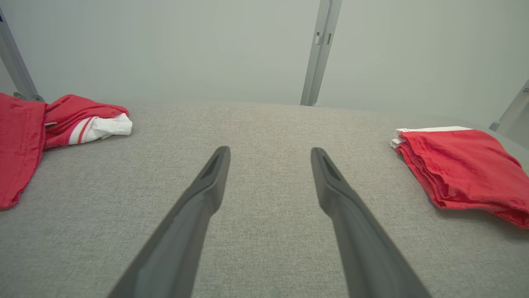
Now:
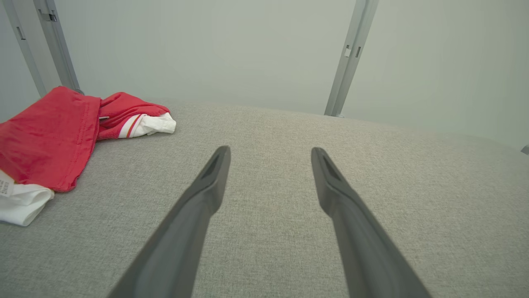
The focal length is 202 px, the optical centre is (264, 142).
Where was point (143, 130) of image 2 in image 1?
[95, 135]
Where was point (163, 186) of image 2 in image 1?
[115, 193]
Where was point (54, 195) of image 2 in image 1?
out of view
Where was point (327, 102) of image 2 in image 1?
[302, 92]
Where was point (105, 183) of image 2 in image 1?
[51, 195]
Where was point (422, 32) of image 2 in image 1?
[389, 16]
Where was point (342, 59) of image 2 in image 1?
[313, 47]
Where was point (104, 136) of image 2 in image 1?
[52, 144]
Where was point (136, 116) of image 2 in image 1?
[87, 120]
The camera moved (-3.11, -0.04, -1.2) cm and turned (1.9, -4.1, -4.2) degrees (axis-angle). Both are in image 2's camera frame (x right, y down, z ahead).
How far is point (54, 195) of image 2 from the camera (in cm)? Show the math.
In image 1: out of view, so can't triangulate
Depth ~ 21.1 cm
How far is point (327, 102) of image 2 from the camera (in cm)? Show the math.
In image 1: (302, 92)
Lens distortion: small
Corrected for the turn = (302, 92) rotated by (-1.9, 4.1, 4.2) degrees = (320, 102)
Disparity in x = 320 - 327 = -7 px, too small to triangulate
Depth ~ 79.1 cm
